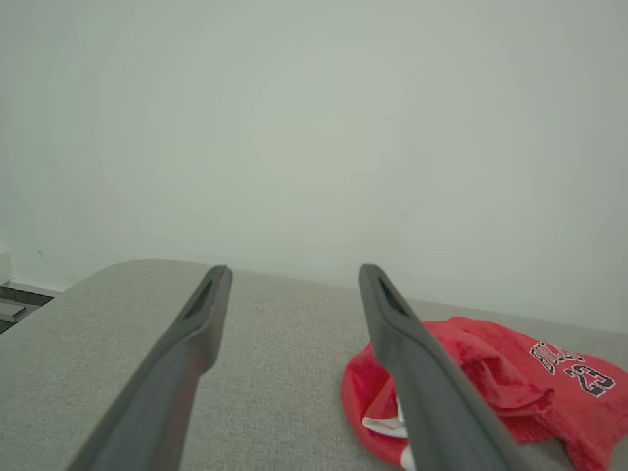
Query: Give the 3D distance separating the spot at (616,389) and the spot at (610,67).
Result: 24.9 inches.
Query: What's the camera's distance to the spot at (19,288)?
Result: 31.0 inches.
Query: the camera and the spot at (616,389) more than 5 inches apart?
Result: Yes.
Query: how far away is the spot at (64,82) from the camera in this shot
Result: 24.2 inches.
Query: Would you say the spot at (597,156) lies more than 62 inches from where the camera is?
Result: No.
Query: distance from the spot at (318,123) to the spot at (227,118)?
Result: 7.3 inches.
